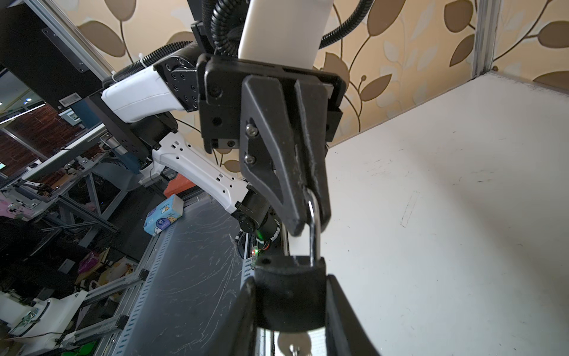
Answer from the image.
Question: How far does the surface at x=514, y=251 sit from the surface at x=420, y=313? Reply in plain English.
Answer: The straight-line distance between the surface at x=420, y=313 and the surface at x=514, y=251 is 17.3 centimeters.

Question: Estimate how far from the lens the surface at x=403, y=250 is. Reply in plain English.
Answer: The depth of the surface at x=403, y=250 is 38.0 centimeters.

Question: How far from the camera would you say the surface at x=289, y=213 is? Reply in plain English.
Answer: Seen from the camera, the surface at x=289, y=213 lies at a depth of 9.4 centimeters.

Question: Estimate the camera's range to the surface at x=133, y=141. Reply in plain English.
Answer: The camera is separated from the surface at x=133, y=141 by 35.5 centimeters.

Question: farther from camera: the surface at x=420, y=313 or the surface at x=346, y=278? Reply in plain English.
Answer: Of the surface at x=420, y=313 and the surface at x=346, y=278, the one farther from the camera is the surface at x=346, y=278.

